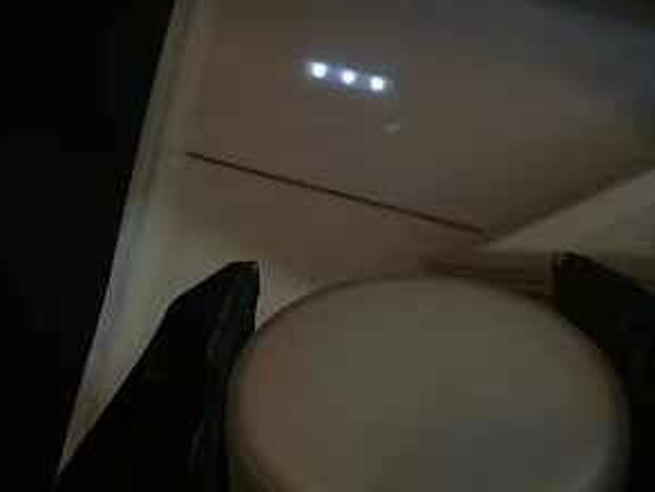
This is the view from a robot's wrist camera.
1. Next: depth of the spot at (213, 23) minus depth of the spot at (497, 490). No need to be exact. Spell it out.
sixty-two centimetres
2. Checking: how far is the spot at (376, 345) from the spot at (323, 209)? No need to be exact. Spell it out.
sixty-three centimetres
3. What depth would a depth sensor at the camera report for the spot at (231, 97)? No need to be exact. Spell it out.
sixty-nine centimetres
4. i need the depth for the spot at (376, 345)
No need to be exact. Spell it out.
eight centimetres
